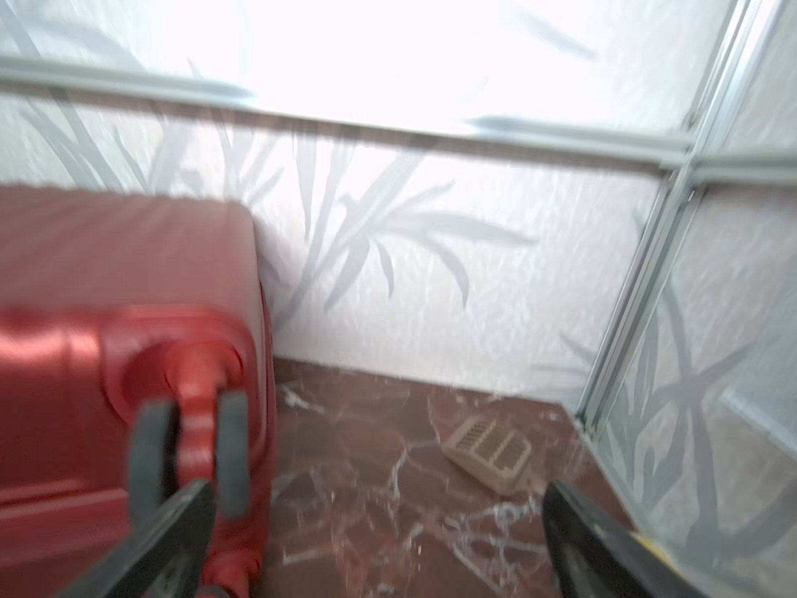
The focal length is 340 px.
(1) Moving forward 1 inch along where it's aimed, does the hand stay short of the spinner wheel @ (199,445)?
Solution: Yes.
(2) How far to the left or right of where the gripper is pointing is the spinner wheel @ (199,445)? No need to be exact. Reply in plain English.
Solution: Approximately 3 inches to the left.
